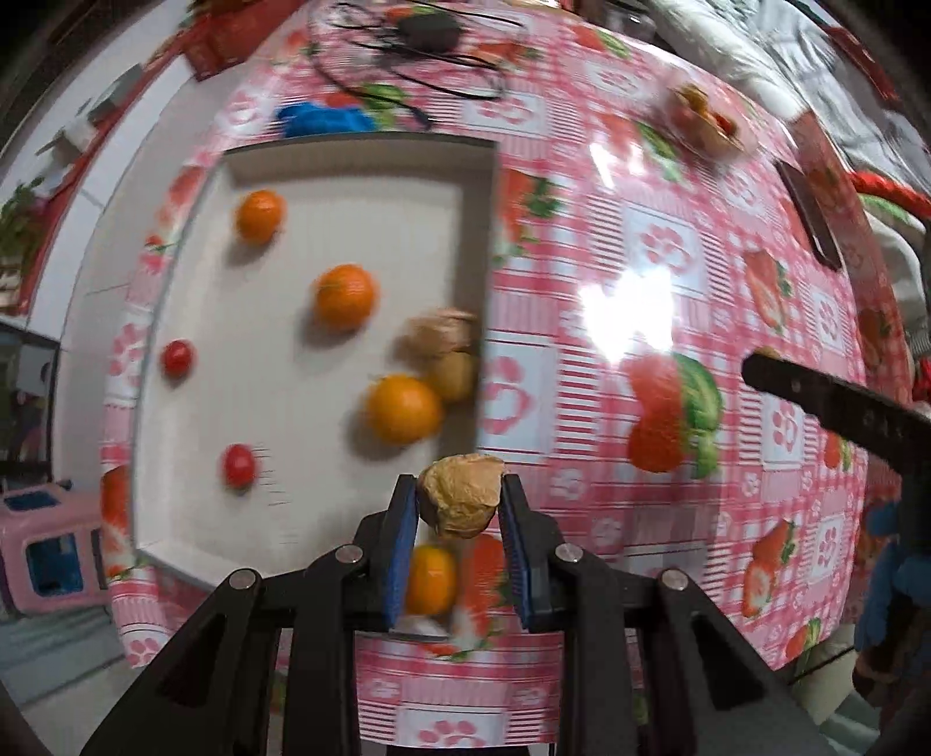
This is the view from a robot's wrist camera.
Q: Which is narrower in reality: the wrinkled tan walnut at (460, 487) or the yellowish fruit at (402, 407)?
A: the wrinkled tan walnut
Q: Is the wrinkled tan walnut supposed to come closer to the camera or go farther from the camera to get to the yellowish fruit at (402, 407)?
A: farther
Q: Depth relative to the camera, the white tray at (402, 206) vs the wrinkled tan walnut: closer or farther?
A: farther
